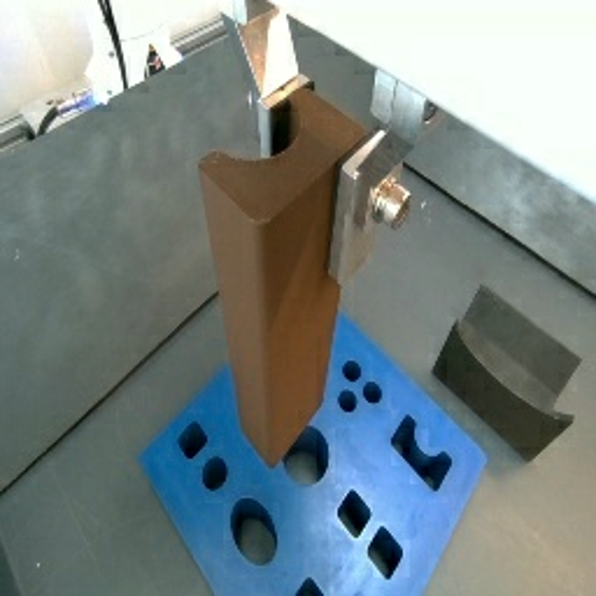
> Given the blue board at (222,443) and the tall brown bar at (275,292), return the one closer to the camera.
The tall brown bar.
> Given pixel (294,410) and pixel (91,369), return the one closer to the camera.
Pixel (294,410).
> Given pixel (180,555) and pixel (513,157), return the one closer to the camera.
Pixel (180,555).
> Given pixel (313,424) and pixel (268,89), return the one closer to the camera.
Pixel (268,89).
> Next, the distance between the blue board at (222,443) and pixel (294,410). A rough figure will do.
Approximately 160 millimetres.
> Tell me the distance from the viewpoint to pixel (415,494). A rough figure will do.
Approximately 317 millimetres.
